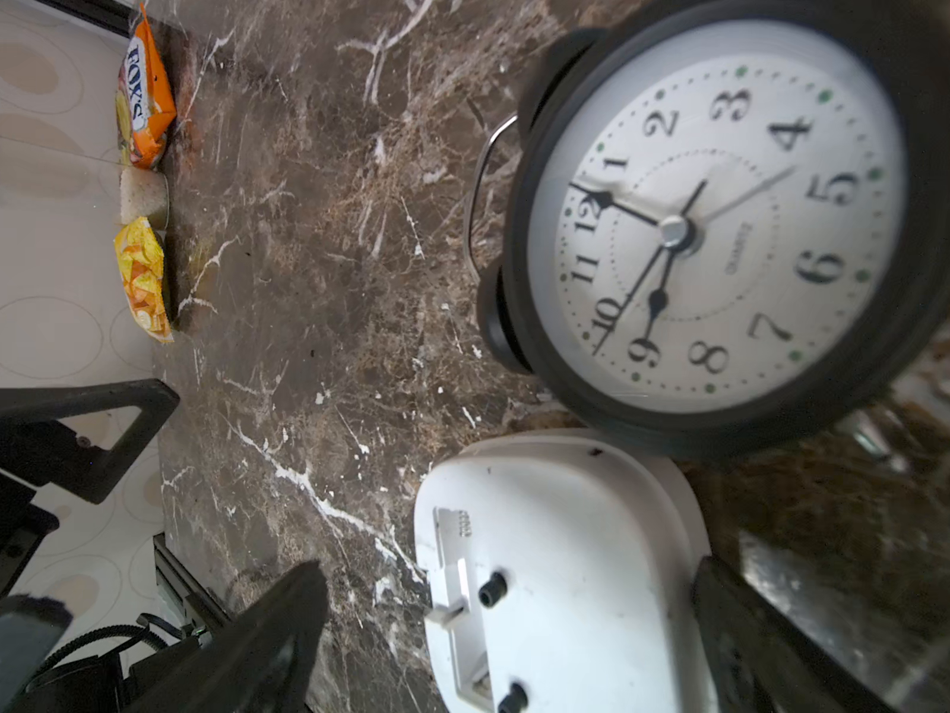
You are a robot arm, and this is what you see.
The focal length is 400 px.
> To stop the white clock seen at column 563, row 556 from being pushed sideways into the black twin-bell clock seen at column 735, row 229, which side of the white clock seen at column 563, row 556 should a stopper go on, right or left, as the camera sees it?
right
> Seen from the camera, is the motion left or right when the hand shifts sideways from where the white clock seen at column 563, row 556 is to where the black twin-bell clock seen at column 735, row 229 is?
right
